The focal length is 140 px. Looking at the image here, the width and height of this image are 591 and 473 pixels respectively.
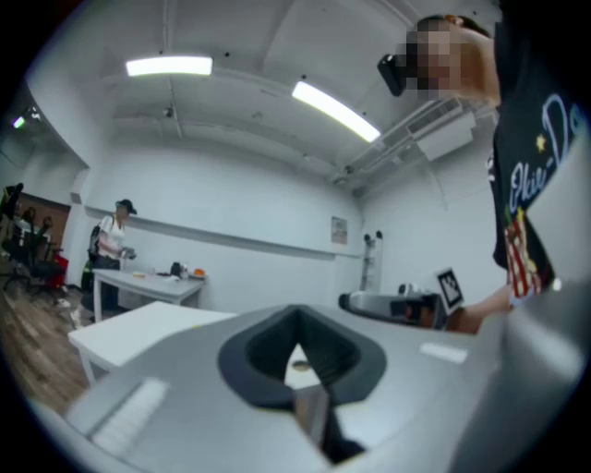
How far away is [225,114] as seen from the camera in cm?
169.4

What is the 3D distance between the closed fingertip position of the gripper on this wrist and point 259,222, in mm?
2149

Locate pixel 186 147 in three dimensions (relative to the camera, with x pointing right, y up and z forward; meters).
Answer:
(-1.948, 1.570, 1.817)

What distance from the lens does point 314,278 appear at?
8.148ft

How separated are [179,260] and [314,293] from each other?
7.458 feet

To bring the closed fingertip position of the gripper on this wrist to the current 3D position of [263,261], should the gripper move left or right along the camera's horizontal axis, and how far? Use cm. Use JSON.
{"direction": "left", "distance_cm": 53.7}

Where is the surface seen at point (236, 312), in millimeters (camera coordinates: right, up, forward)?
(-904, -1153, 1854)

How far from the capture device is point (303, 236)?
2.432 m

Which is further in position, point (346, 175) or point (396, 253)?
point (346, 175)

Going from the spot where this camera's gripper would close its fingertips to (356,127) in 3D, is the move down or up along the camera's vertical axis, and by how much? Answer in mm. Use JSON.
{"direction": "up", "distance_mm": 1437}

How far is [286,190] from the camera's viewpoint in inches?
96.89

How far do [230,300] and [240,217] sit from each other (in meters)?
1.270

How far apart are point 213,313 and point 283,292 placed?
1.636 meters

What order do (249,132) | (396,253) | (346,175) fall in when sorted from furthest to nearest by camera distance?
(346,175) > (396,253) > (249,132)

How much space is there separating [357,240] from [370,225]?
0.444 metres

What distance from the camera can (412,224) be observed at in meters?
2.041

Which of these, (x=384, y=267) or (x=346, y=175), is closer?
(x=384, y=267)

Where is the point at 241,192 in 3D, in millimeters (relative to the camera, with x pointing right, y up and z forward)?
(-897, 712, 2117)

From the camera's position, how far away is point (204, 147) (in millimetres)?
1959

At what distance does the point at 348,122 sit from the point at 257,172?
164.2 cm

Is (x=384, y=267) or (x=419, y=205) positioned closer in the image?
(x=419, y=205)

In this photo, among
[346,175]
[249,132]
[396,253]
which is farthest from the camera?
[346,175]

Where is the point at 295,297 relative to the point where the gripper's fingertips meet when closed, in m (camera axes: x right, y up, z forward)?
(-0.023, -1.005, 2.165)

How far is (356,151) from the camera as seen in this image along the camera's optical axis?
2.289 m

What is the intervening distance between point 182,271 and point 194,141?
222.7 cm

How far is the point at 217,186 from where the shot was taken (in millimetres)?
1973

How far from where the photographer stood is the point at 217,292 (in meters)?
1.800
